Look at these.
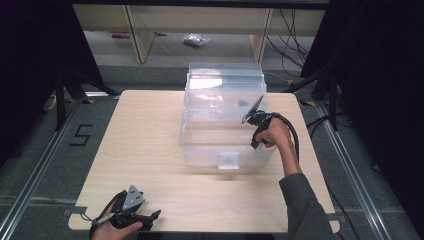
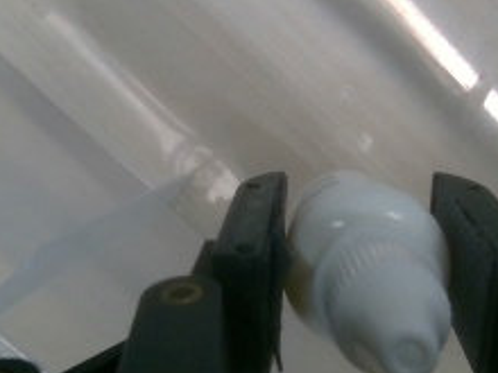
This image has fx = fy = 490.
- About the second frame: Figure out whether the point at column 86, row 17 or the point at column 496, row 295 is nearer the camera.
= point at column 496, row 295
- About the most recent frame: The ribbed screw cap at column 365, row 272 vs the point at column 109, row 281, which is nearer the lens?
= ribbed screw cap at column 365, row 272
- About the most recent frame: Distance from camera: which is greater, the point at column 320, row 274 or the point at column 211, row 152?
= point at column 211, row 152
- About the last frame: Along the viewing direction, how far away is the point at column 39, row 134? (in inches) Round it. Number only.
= 7
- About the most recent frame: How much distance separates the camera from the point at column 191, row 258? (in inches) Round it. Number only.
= 7
